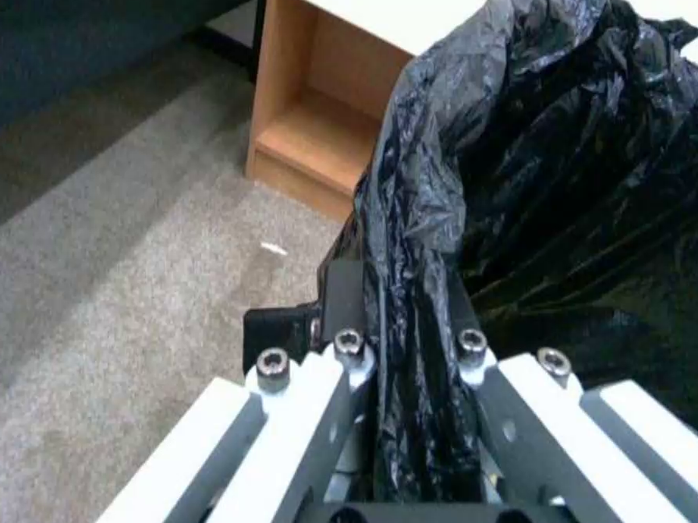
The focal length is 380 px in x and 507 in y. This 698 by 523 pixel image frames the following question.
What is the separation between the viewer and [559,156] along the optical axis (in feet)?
0.59

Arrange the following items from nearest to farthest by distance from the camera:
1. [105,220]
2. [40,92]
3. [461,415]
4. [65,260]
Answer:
[461,415], [40,92], [65,260], [105,220]

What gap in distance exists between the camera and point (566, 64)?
15.7 cm

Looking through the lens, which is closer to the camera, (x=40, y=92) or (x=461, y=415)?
(x=461, y=415)

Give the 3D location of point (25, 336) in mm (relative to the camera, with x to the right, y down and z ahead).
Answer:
(-375, 65, 438)

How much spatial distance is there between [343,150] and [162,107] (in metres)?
0.39

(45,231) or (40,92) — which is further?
(45,231)

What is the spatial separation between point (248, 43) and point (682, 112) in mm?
1047

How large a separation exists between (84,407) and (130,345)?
0.07 m

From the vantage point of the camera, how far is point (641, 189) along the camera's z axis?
0.19m

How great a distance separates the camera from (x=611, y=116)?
0.17 m

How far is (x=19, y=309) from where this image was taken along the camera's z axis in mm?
454

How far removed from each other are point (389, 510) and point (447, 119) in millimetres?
98

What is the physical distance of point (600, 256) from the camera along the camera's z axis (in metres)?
0.20

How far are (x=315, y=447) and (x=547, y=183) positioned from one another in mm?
161

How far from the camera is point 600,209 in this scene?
0.641ft

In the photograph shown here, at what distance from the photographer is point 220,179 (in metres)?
0.72

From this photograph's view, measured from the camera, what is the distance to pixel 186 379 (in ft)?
1.53

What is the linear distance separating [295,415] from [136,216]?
618mm

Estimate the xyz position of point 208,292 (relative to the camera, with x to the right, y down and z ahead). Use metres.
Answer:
(-0.205, 0.034, 0.555)

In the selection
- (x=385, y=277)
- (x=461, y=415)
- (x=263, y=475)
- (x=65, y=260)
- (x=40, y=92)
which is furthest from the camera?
(x=65, y=260)

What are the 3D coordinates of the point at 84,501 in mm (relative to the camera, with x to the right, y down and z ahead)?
(-254, 173, 365)

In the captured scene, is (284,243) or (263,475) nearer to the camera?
(263,475)
